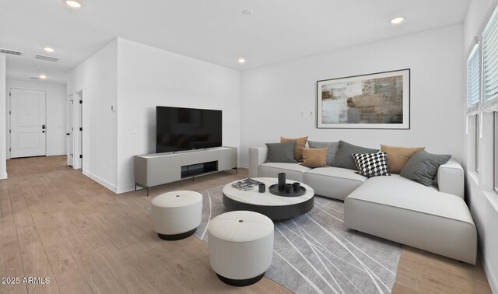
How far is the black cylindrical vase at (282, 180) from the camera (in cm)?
292.4
